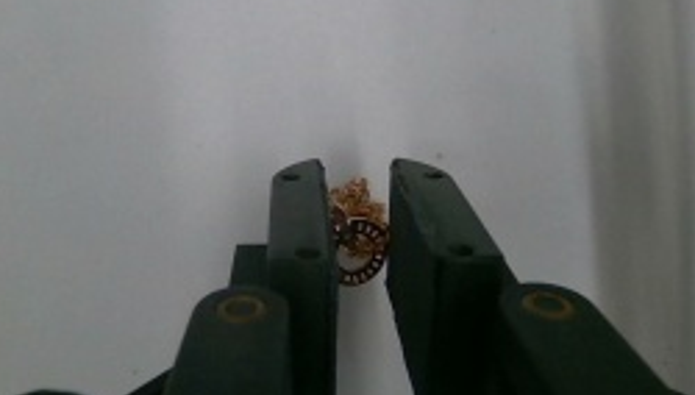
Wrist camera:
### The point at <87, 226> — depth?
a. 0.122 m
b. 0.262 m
a. 0.122 m

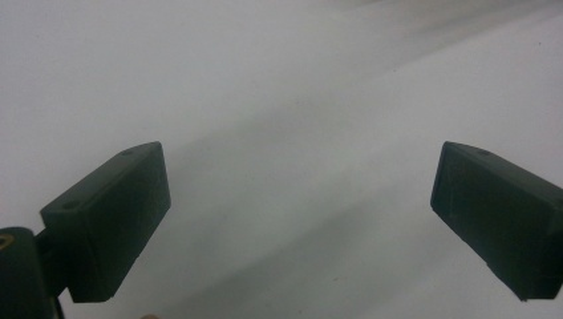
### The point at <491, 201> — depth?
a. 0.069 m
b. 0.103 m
a. 0.069 m

